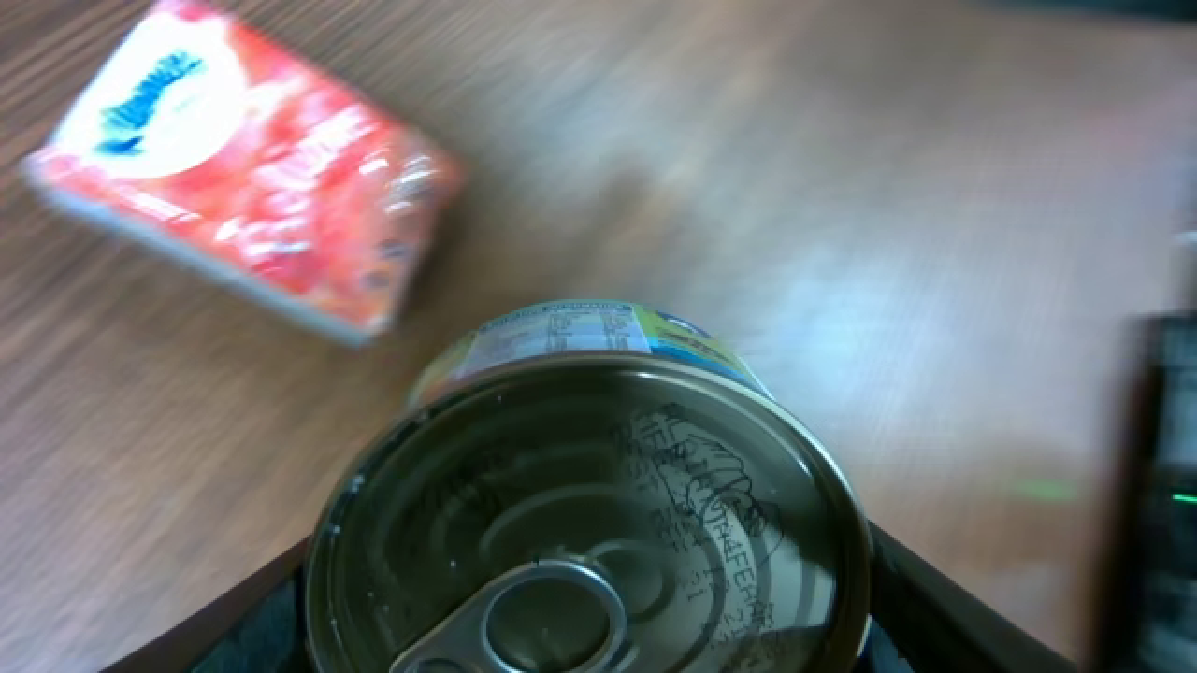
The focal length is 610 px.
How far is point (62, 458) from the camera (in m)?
0.131
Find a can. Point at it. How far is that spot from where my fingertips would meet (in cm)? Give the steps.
Where the fingertips would meet: at (593, 552), depth ≈ 9.5 cm
Can: at (595, 520), depth ≈ 7.4 cm
Forward = object depth − fingertip depth = 7.4 − 9.5 = -2.1 cm
Right of the fingertips ≈ 0.1 cm
Down from the fingertips ≈ -1.1 cm
Straight-line distance = √(forward² + right² + down²) = √((-2.1)² + 0.1² + (-1.1)²) = 2.4 cm
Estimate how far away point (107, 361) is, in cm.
13.7
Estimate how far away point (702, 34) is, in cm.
24.7
